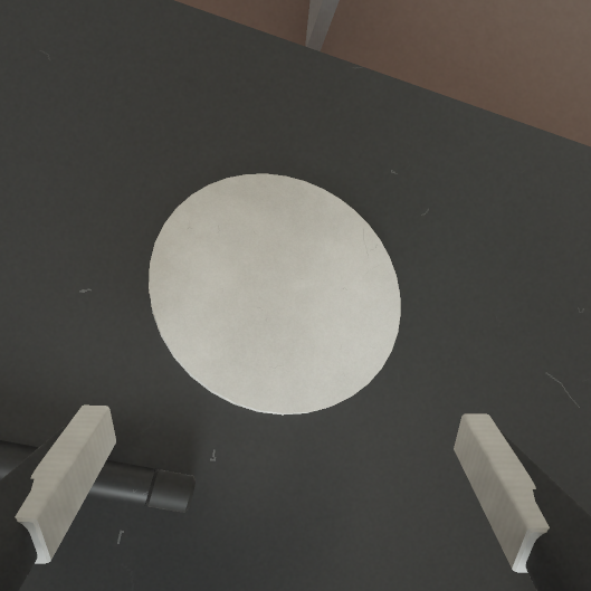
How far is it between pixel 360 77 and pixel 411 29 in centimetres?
162.9

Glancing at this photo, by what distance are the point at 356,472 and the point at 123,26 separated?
0.739 ft

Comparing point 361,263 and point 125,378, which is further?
point 361,263

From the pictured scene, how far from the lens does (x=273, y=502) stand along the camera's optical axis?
13.3 centimetres

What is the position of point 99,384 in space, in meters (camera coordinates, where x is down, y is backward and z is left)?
(0.030, -0.131, 0.065)

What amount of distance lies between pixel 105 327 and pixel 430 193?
6.62 inches

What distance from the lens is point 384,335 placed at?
0.544 ft

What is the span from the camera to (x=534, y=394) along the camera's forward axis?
182 millimetres

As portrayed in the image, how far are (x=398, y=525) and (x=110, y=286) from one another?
0.442 ft

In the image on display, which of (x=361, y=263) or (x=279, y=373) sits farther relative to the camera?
(x=361, y=263)

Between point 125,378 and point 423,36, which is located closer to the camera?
point 125,378

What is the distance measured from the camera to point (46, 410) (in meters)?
0.124

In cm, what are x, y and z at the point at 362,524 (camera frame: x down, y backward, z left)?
(8.0, -13.9, -2.3)

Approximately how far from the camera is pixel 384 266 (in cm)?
18.0

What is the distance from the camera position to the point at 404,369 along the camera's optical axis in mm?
167

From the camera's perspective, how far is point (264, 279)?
159mm

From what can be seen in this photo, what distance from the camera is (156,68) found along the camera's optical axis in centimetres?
18.9
